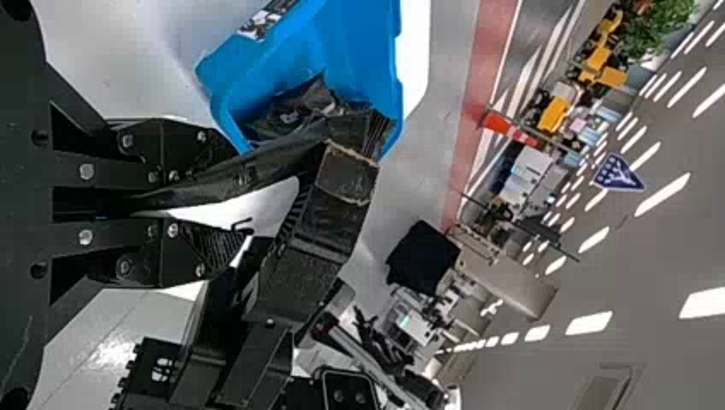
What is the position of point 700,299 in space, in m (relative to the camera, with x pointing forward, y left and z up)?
(3.163, -2.908, -0.832)

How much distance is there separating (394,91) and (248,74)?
0.27m

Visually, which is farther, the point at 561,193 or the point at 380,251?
the point at 561,193

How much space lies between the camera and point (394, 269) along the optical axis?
5000mm

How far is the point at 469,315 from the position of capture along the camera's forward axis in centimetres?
854.5

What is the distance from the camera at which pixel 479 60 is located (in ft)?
11.37

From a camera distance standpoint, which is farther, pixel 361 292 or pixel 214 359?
pixel 361 292

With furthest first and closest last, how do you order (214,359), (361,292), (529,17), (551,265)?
(551,265), (361,292), (529,17), (214,359)

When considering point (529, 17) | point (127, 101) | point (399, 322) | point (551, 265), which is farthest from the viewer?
point (551, 265)

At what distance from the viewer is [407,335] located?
6451 millimetres

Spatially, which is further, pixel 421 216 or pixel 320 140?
pixel 421 216

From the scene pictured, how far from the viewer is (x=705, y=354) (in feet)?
8.95

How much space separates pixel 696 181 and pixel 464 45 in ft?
12.29

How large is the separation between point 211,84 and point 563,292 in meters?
7.25

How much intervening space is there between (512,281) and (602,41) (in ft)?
18.15

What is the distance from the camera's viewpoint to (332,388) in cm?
29.2

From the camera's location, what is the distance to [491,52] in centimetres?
361.3

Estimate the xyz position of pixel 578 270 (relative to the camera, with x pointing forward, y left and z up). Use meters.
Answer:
(6.341, -3.724, -1.162)

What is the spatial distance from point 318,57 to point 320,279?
1.288 ft

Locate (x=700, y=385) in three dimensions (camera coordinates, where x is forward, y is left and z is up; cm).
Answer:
(258.2, -236.6, -127.8)

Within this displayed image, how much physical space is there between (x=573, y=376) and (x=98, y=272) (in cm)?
524.4

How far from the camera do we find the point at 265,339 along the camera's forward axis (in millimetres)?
162

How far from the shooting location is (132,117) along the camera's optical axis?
306mm
